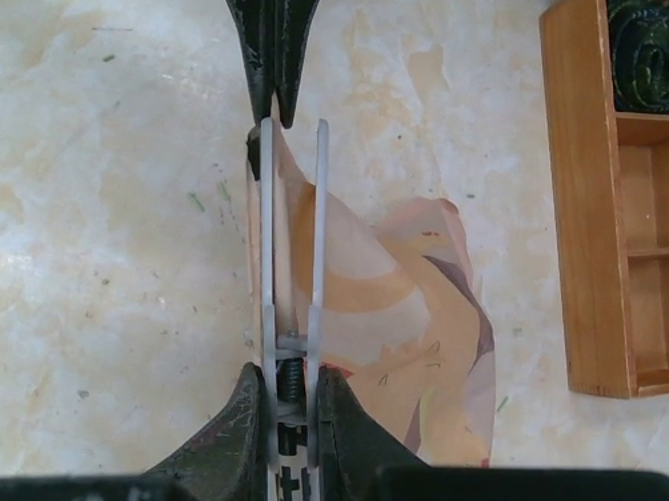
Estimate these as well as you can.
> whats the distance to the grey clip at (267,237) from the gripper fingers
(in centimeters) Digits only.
4.1
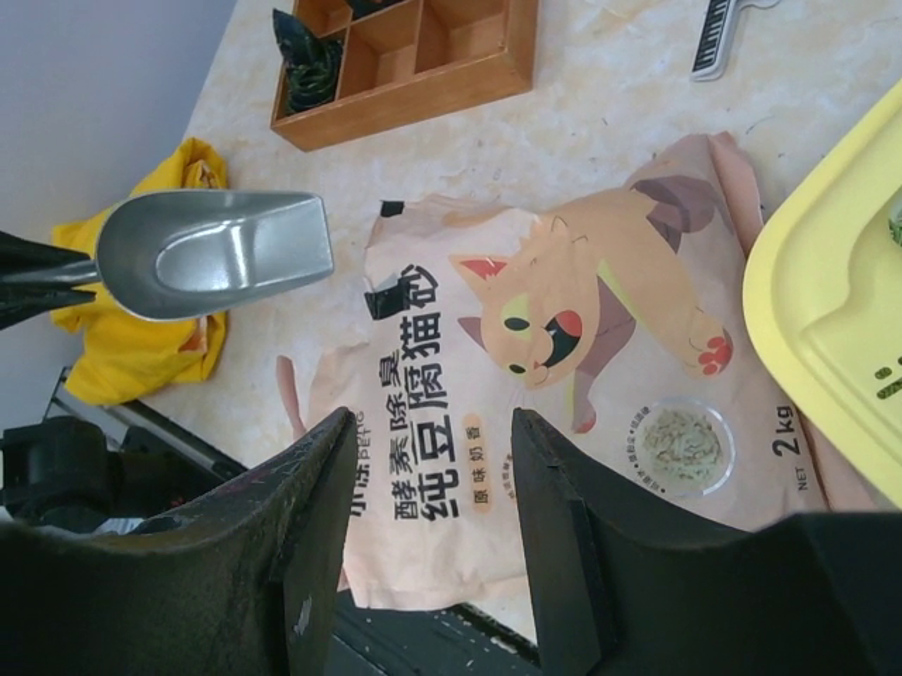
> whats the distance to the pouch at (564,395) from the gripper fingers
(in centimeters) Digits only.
16.6
